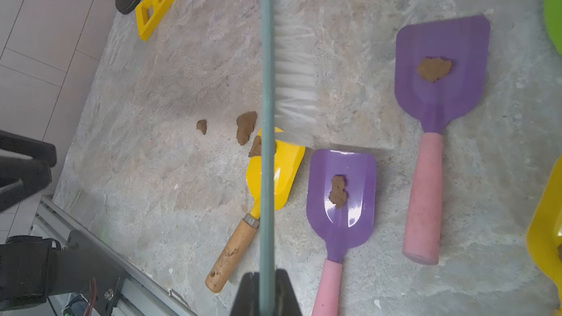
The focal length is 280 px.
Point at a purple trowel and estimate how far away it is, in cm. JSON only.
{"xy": [440, 101], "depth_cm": 25.6}
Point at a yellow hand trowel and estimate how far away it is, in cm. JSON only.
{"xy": [290, 154], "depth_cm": 31.4}
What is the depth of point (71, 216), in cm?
59.2
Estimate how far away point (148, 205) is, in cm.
45.9
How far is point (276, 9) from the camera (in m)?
0.100
